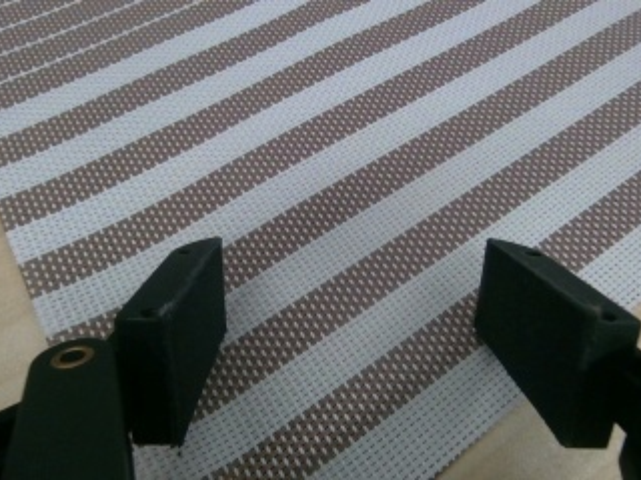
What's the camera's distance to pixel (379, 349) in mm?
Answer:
Approx. 105 millimeters.
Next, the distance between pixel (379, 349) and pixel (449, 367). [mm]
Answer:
Approx. 17 millimeters.
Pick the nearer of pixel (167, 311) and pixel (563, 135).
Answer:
Pixel (167, 311).
